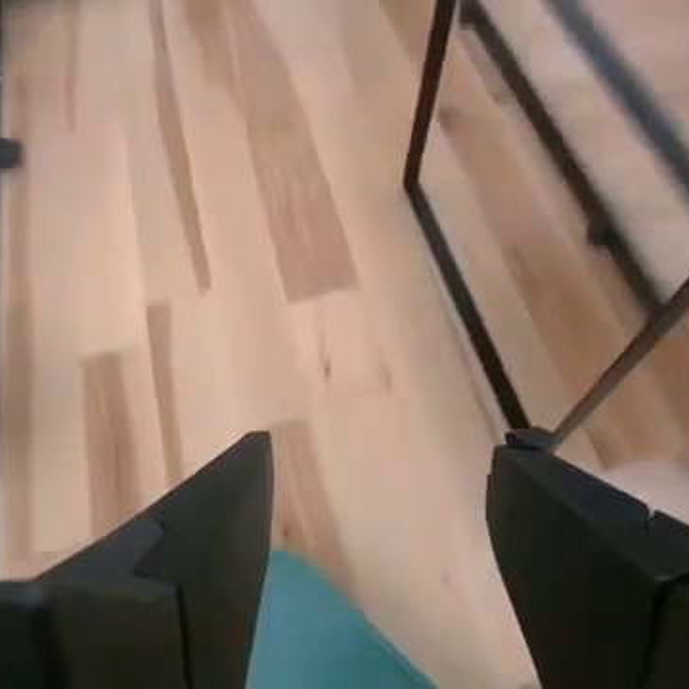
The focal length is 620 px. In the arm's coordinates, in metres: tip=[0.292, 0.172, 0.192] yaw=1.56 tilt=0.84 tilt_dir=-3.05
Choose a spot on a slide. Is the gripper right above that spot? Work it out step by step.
Slide: pixel (322, 642)
Spot straight below the gripper: (388, 590)
Error right in the picture ≈ -0.029 m
Error up in the picture ≈ -0.024 m
Picture right, in the arm's axes = (cos(yaw), sin(yaw)) = (cos(1.56), sin(1.56)) = (0.011, 1.000)
Picture up, in the arm's axes = (-sin(yaw), cos(yaw)) = (-1.000, 0.011)
Move = error right × picture right + error up × picture up = -0.029 × (0.011, 1.000) + (-0.024) × (-1.000, 0.011) = (0.024, -0.029) m
New position = tip + move = (0.292, 0.172) + (0.024, -0.029) = (0.316, 0.143) m
Distance to move = √(0.024² + (-0.029)²) = 0.038 m
Lined up (within 0.02 m)? 0.038 ≥ 0.02, so no
